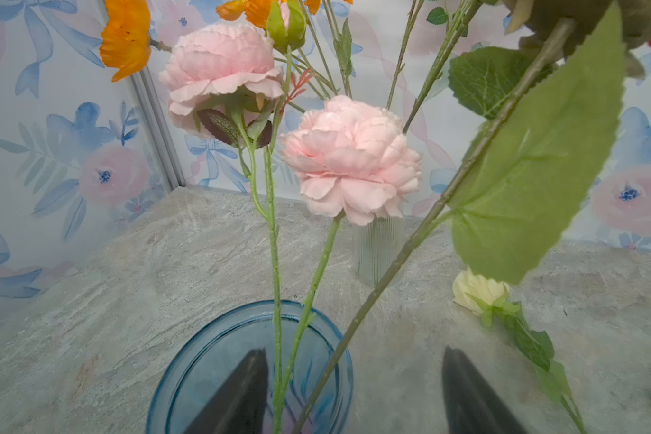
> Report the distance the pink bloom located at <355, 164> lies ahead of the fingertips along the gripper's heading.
0.076 m
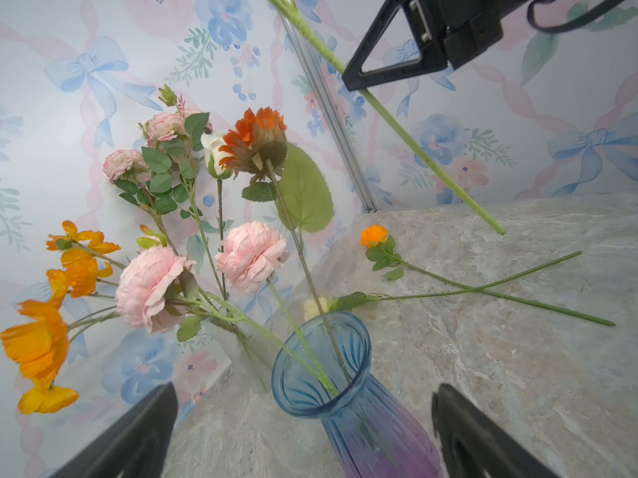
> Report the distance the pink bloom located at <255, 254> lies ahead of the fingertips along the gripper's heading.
0.173 m
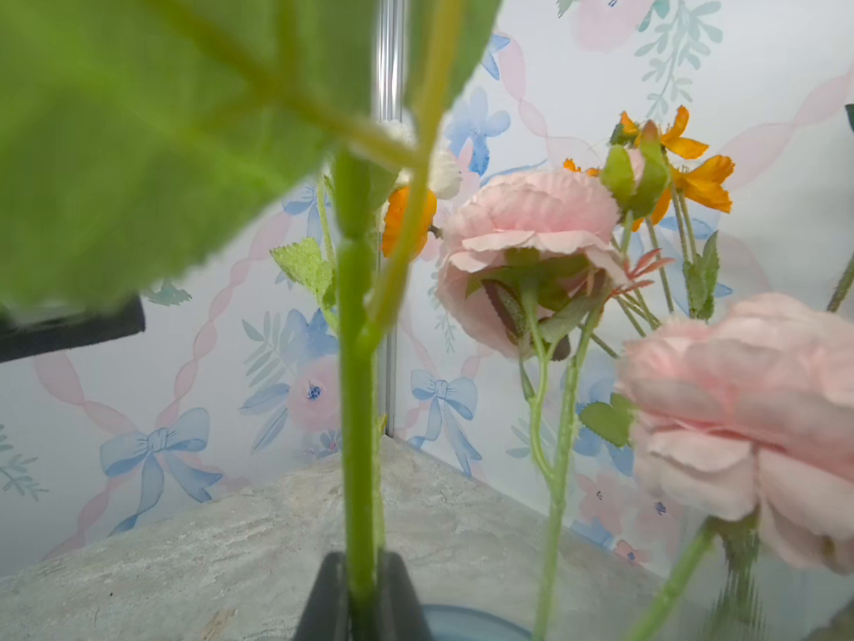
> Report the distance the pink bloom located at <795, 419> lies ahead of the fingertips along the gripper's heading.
0.023 m
